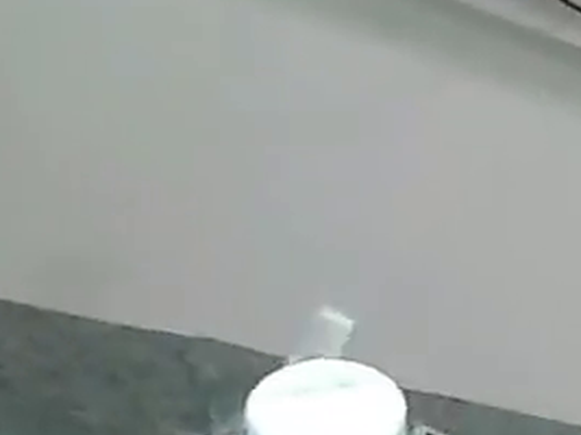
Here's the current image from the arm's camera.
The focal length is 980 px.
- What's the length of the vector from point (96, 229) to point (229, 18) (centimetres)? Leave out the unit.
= 13.1
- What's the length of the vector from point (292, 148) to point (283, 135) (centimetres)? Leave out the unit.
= 0.9
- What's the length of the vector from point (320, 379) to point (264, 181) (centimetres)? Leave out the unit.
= 39.8
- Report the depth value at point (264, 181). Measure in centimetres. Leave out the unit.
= 52.7
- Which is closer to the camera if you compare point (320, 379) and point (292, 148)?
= point (320, 379)
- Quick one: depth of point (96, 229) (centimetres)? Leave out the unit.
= 52.5
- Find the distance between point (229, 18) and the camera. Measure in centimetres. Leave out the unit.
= 48.3
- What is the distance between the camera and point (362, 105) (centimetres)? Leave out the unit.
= 51.4
